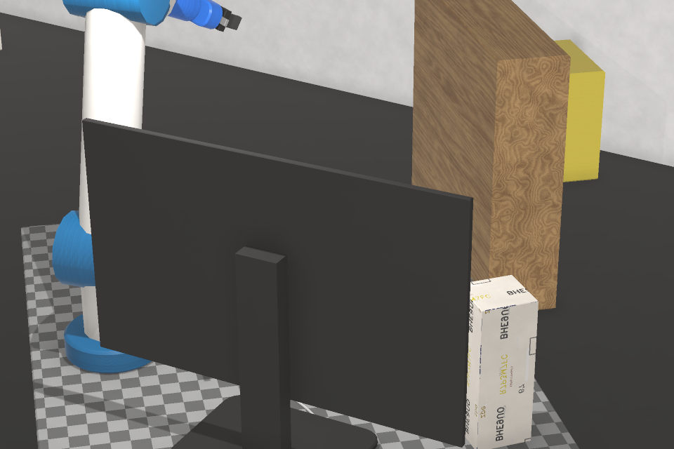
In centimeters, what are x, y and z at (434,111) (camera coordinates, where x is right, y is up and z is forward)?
(24.1, 27.9, 389.5)

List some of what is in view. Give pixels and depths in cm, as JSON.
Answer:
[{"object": "box", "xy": [500, 363], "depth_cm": 190.9}]

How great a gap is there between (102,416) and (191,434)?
0.436ft

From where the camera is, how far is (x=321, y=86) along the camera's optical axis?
496.5 cm

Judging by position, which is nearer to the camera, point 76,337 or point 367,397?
point 367,397

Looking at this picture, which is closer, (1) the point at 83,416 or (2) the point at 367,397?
(2) the point at 367,397

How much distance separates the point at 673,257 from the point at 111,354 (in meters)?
2.093

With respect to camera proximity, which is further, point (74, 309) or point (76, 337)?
point (74, 309)

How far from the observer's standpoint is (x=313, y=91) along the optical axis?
4927 mm

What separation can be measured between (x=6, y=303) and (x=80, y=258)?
166.7cm

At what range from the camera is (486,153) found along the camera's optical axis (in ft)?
11.447

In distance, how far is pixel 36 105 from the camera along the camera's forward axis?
483.1 centimetres

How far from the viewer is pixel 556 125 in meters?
3.441

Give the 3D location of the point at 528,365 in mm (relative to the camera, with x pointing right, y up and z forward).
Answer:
(232, -172, 1925)

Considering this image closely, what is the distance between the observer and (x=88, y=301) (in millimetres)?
2119

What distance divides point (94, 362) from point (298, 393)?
0.357 meters

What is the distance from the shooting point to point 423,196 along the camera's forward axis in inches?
67.09

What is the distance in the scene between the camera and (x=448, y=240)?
1711mm
